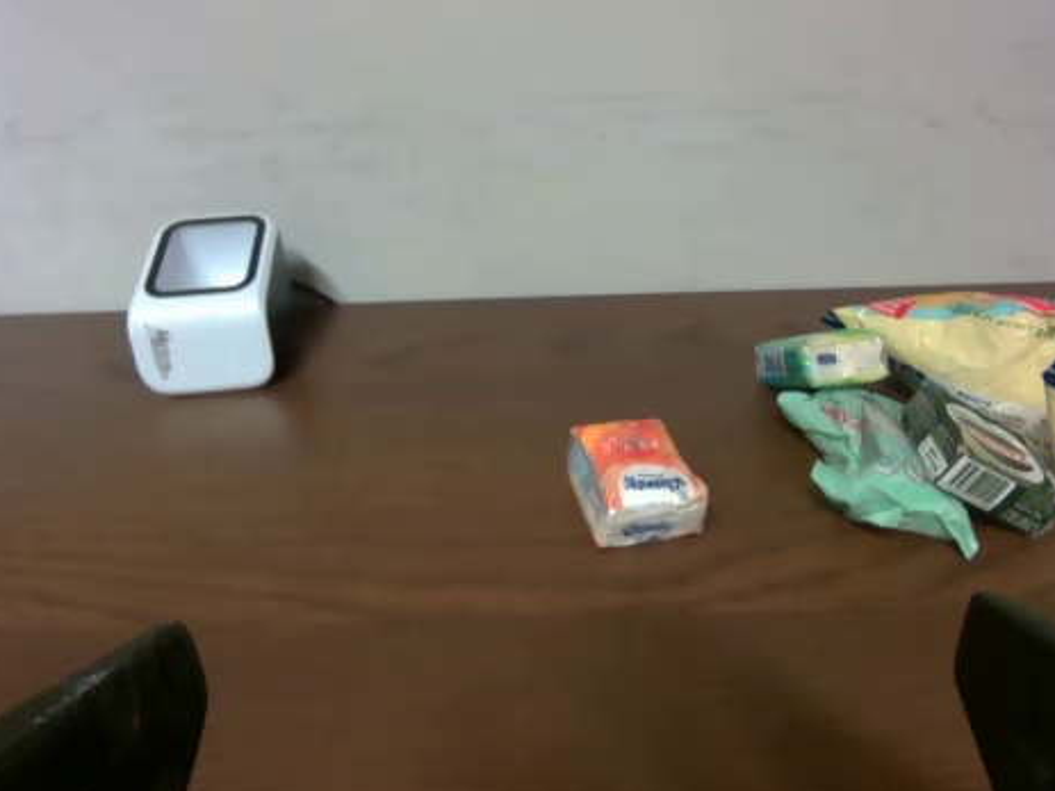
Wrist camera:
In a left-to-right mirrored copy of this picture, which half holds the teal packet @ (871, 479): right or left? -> left
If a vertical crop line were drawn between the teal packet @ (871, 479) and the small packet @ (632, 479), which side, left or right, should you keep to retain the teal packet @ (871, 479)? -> right
